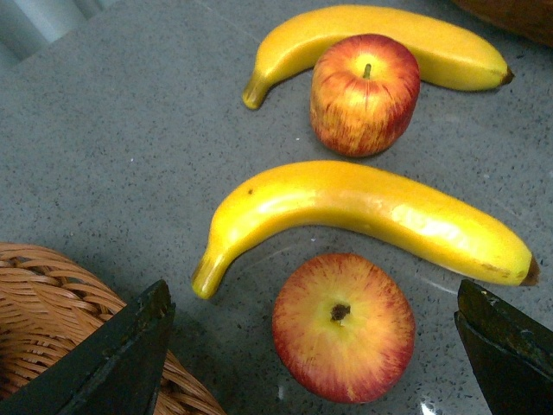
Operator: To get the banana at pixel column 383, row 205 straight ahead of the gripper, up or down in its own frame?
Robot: The gripper should go down.
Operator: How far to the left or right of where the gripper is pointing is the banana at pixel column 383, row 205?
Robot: Approximately 5.1 centimetres to the right.
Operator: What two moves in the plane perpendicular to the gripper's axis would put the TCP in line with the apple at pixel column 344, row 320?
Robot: It's 2.1 centimetres to the right and 4.7 centimetres down in the gripper's frame.
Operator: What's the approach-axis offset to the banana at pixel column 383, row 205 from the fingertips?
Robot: Around 9.2 centimetres forward.
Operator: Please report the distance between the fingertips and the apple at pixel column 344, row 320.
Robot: Looks like 6.0 centimetres.
